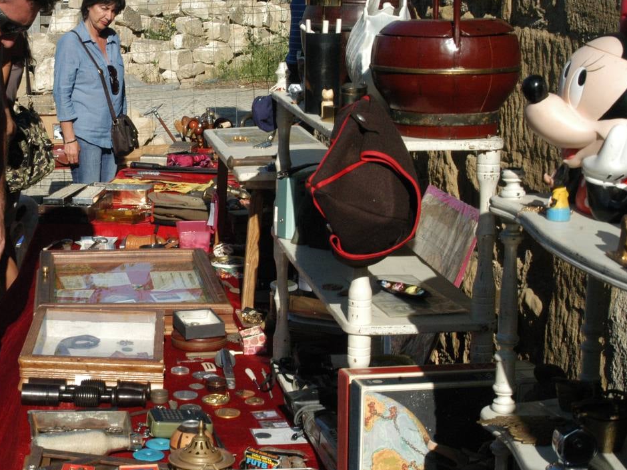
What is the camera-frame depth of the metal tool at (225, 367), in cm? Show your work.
Edge pixels: (218, 351), (235, 388)
True size parallel to the image plane ≈ 14.5 cm
Size in the image = √((235 - 218)² + (388 - 351)²) = 41 px
Focal length ≈ 880 px
Distance from the camera = focal length × true size / size in the image = 880 × 14.5 / 41 = 311.2 cm
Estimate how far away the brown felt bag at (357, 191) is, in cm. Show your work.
Edge pixels: (340, 110), (398, 250)
True size parallel to the image plane ≈ 34.7 cm
Size in the image = √((398 - 340)² + (250 - 110)²) = 152 px
Distance from the camera = focal length × true size / size in the image = 880 × 34.7 / 152 = 200.9 cm
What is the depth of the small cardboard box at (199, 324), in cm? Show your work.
Edge pixels: (173, 326), (224, 323)
True size parallel to the image plane ≈ 19.4 cm
Size in the image = √((224 - 173)² + (326 - 323)²) = 51 px
Distance from the camera = focal length × true size / size in the image = 880 × 19.4 / 51 = 334.7 cm
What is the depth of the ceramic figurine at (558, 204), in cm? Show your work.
Edge pixels: (558, 186), (558, 222)
True size parallel to the image plane ≈ 6.3 cm
Size in the image = 222 - 186 = 36 px
Distance from the camera = focal length × true size / size in the image = 880 × 6.3 / 36 = 154.0 cm
